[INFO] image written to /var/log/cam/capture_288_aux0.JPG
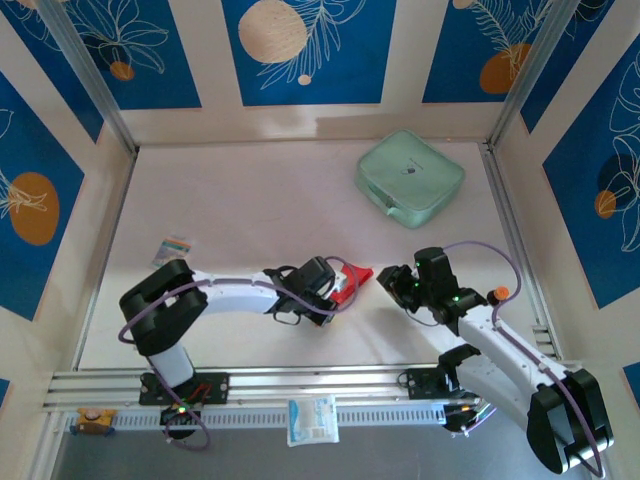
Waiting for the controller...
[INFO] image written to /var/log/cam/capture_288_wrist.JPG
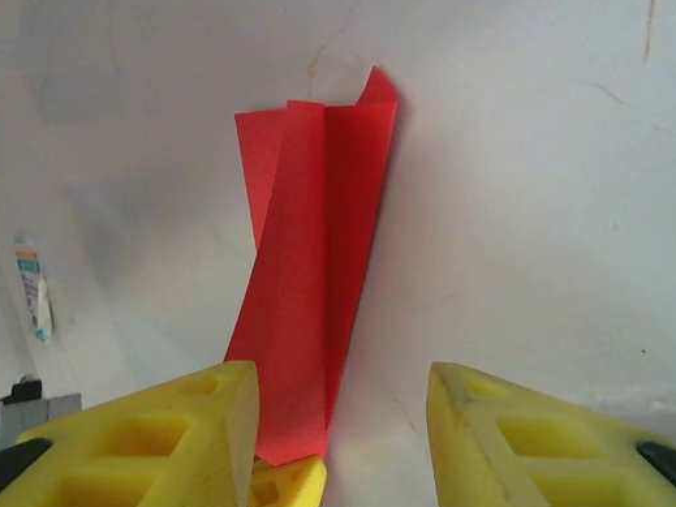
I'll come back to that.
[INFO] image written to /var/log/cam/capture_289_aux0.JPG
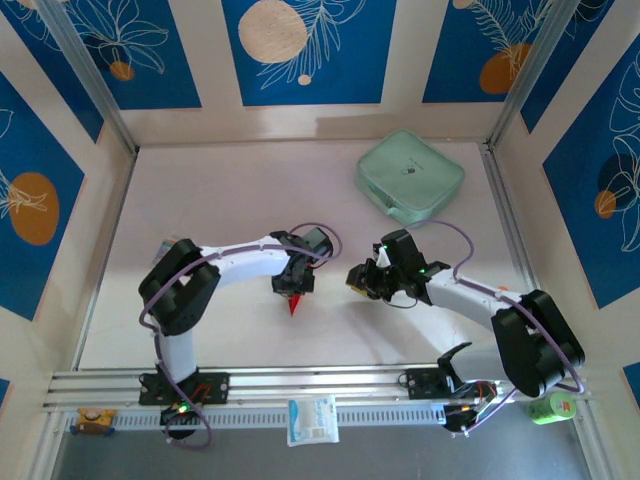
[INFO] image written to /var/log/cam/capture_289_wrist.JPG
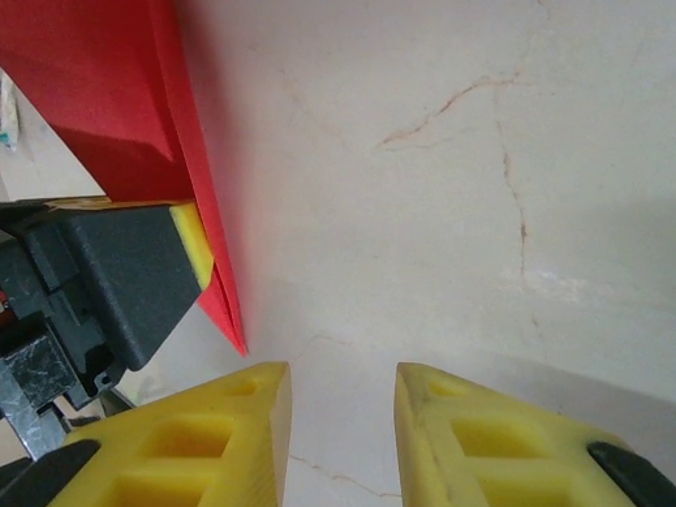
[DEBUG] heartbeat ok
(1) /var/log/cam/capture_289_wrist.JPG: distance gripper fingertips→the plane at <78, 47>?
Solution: The separation between the fingertips and the plane at <78, 47> measures 0.184 meters.
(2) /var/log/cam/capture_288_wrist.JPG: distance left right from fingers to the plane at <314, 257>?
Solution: Taken left-right from the claw, the plane at <314, 257> is located 0.010 meters to the left.
